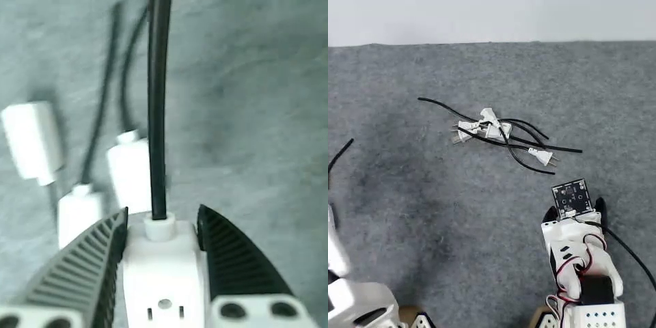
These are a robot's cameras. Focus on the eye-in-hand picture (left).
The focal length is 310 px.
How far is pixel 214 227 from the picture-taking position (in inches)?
4.40

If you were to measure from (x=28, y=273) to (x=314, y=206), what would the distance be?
0.23 meters

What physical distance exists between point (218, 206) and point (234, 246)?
134 mm

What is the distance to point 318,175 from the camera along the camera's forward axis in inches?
8.73

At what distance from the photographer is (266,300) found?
75 millimetres

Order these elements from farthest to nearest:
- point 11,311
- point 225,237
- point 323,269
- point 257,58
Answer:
point 323,269 > point 257,58 > point 225,237 > point 11,311

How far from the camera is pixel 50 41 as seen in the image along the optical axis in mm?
211

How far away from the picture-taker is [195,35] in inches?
8.01

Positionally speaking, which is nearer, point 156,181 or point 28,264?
point 156,181

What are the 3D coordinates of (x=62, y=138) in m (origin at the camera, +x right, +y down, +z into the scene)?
(-0.074, -0.019, 0.227)

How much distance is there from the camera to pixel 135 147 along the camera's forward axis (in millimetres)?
207

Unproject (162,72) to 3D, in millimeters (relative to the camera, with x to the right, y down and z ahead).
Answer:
(-1, -30, 102)

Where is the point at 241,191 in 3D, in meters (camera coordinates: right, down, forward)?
(0.058, 0.021, 0.228)

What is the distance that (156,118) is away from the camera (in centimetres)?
10.7

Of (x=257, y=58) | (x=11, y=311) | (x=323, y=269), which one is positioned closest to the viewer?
(x=11, y=311)

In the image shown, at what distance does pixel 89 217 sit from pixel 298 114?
163 millimetres

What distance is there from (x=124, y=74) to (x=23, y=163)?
0.294 ft

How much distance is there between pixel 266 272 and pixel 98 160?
16.6 cm

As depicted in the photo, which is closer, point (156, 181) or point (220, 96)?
point (156, 181)

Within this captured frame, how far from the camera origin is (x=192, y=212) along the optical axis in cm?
23.5

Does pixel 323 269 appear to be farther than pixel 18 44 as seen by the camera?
Yes

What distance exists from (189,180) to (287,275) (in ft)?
0.36

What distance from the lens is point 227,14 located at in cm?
19.9
